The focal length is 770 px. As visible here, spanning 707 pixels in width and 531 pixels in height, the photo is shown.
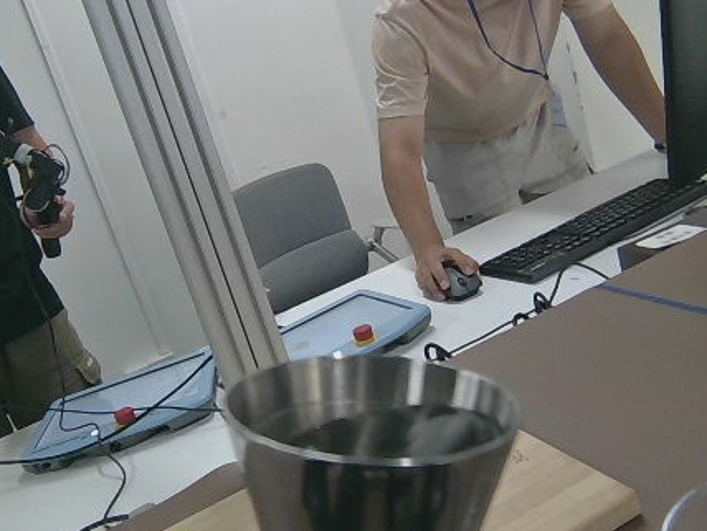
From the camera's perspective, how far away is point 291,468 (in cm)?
17.8

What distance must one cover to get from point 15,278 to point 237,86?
132.0cm

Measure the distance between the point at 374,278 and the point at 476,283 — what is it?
0.278m

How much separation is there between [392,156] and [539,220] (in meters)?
0.318

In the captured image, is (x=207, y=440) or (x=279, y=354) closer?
(x=279, y=354)

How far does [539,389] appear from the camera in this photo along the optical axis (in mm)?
697

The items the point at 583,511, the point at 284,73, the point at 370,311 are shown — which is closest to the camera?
the point at 583,511

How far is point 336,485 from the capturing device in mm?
177

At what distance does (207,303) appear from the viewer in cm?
66.9

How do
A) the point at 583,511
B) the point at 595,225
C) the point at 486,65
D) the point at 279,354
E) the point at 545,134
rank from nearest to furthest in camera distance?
the point at 583,511
the point at 279,354
the point at 595,225
the point at 486,65
the point at 545,134

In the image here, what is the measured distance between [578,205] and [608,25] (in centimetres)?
39.6

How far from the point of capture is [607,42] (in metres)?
1.650

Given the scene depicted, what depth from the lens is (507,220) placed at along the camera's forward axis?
160.4cm

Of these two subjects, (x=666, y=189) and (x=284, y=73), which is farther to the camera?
(x=284, y=73)

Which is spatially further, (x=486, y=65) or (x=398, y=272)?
(x=486, y=65)

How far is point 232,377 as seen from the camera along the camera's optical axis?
68.3cm

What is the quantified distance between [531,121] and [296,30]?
3.984 ft

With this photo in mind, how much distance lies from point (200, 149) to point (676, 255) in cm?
55.9

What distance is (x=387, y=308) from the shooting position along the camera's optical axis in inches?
48.43

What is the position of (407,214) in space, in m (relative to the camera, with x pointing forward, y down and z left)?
(1.432, -0.095, -0.099)

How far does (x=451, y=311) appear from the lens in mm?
1215

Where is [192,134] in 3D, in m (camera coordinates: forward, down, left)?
(0.643, -0.110, 0.136)

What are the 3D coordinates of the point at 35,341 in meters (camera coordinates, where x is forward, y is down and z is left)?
(1.566, 0.159, 0.663)
